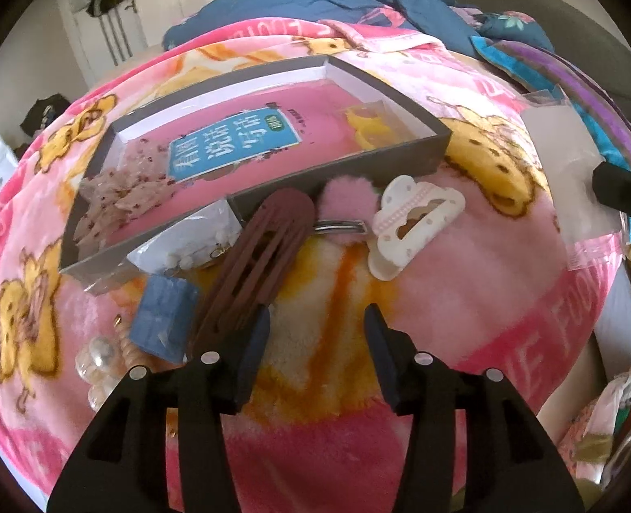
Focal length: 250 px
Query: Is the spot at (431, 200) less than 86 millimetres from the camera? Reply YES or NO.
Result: NO
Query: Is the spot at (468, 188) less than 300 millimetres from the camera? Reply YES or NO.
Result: YES
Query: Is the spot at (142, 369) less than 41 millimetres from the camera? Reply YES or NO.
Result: NO
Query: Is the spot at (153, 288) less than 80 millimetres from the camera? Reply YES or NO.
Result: NO
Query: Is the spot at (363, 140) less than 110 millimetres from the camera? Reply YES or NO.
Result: NO
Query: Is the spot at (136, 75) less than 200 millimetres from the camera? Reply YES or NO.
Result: NO
